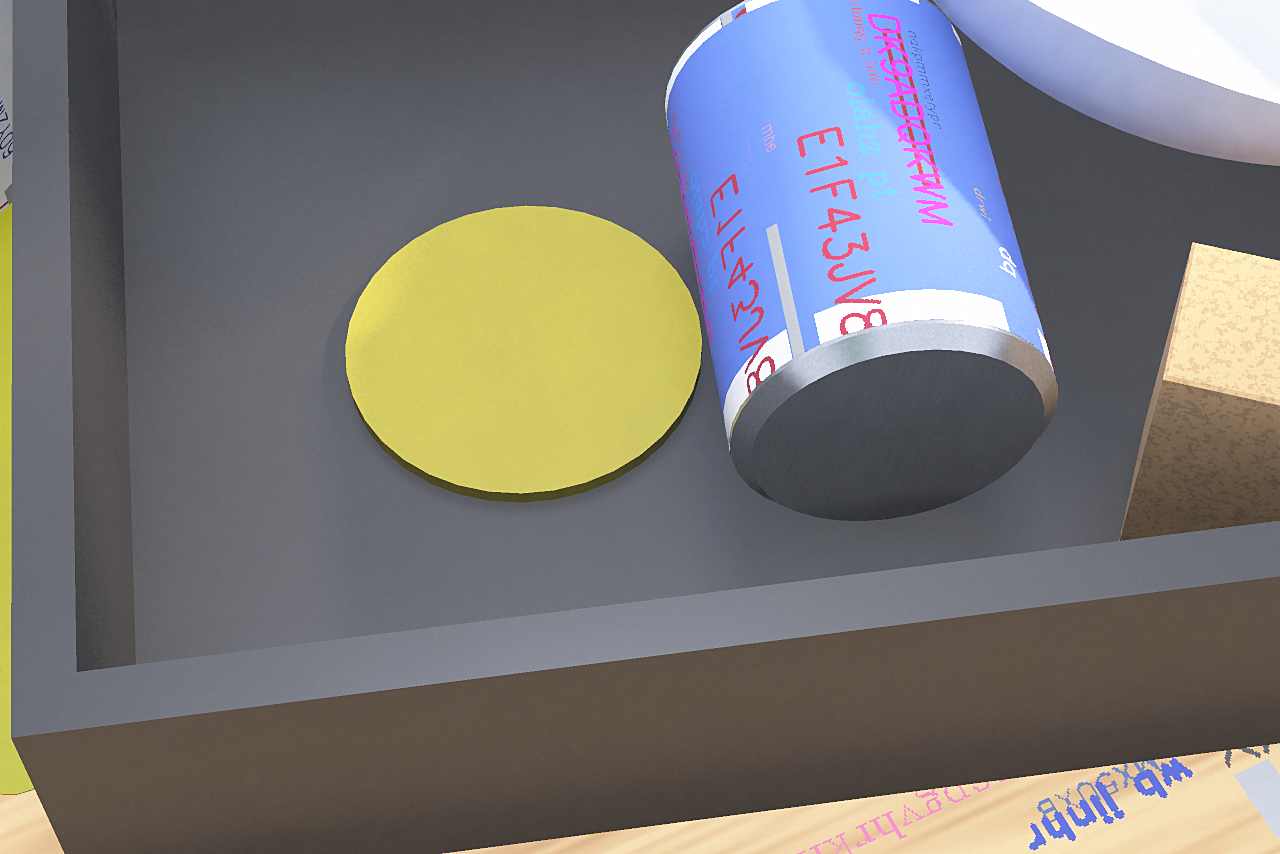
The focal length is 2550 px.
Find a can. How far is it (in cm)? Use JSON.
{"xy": [855, 258], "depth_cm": 54.9}
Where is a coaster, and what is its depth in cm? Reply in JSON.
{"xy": [524, 354], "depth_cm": 62.2}
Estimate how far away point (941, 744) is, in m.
0.545
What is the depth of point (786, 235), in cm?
56.0
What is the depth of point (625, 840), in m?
0.556
